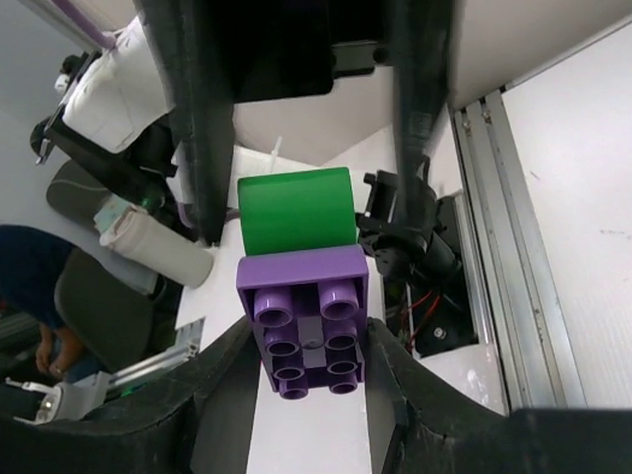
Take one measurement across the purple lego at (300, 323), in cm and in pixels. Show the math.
Real size ≈ 3.0 cm
Edges: (254, 329), (366, 317)
Apparent size = sqrt((366 - 254)^2 + (329 - 317)^2) = 113 px
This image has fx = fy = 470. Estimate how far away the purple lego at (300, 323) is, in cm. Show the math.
Distance = focal length * real size / apparent size = 470 * 3.0 / 113 = 12.5 cm
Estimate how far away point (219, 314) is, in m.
0.818
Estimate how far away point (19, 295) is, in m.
1.592
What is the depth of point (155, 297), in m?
2.772
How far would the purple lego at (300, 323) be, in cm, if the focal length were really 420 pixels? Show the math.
Distance = focal length * real size / apparent size = 420 * 3.0 / 113 = 11.2 cm
